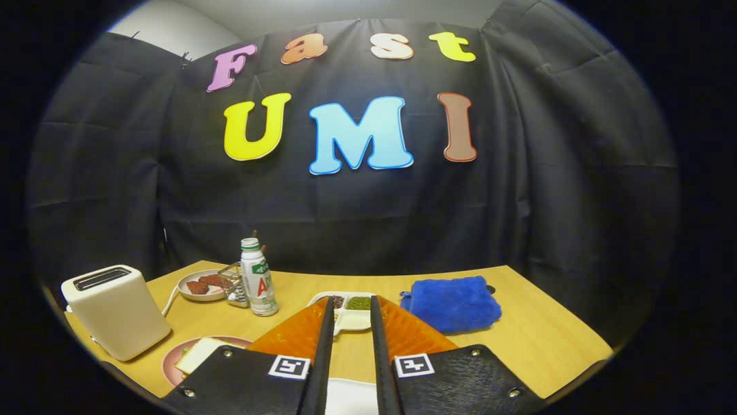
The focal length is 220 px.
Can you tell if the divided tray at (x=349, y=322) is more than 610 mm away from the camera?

No

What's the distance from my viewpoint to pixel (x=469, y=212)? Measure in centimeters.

Roughly 76.3 cm

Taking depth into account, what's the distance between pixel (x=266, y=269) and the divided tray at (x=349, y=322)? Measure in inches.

Roughly 8.5 in

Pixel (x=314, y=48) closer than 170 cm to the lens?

Yes

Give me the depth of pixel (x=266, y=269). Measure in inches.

Roughly 16.8 in

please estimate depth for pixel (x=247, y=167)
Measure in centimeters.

Roughly 79.5 cm

